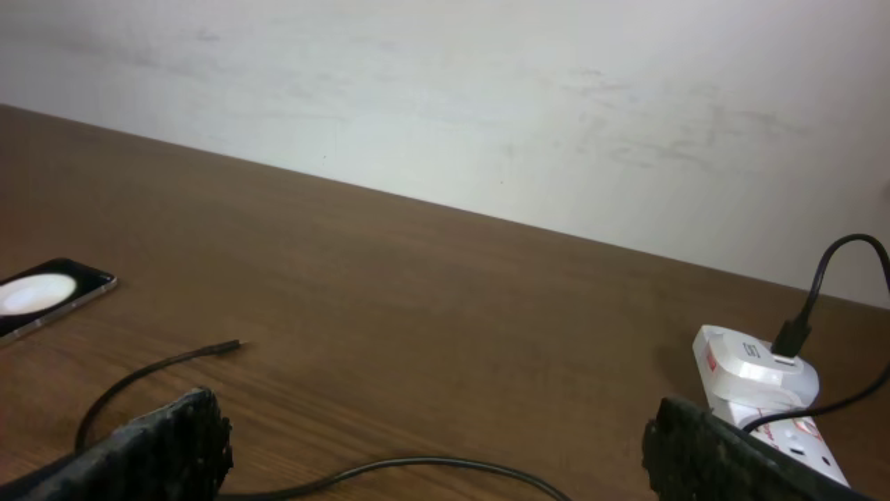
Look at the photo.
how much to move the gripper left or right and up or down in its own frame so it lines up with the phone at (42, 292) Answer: 329mm to the left / 114mm down
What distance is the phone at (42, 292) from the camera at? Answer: 367mm
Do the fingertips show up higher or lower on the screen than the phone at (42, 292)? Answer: lower
